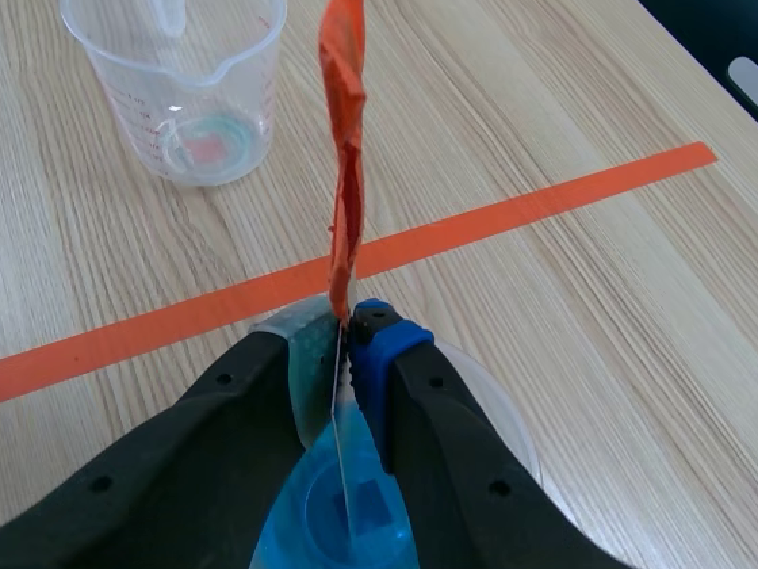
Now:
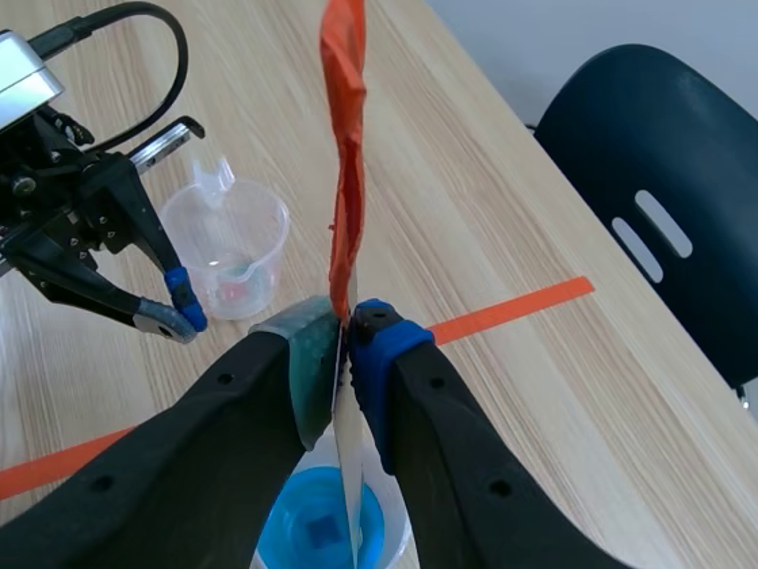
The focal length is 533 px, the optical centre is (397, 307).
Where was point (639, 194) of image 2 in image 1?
[740, 61]
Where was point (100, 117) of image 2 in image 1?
out of view
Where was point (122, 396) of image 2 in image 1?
[26, 299]
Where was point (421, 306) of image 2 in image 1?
[483, 175]
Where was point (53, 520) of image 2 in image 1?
on the gripper
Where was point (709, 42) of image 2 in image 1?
out of view
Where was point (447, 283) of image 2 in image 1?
[516, 146]
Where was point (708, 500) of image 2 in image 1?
out of view
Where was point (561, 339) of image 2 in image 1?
[682, 222]
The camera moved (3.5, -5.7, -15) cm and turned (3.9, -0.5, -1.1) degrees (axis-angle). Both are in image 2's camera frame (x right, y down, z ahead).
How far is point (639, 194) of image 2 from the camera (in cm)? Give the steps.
Match in image 1: (740, 61)
Lens distortion: small
Without the rotation = (740, 61) rotated by (-3.9, 0.5, 1.1) degrees = (741, 109)
Shift in x = 741 - 639 = 102 px
Pixels from centre = 741 - 397 = 344 px
Depth = (focal length * move right - pixels from centre * move ahead) / shift = (533 * 3.5 - 344 * (-15)) / 102 = (1865.5 - (-5160)) / 102 = 7025.5 / 102 = 68.9 cm
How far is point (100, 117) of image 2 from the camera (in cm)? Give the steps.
Match in image 1: out of view, so can't triangulate
Depth ≈ 54.3 cm
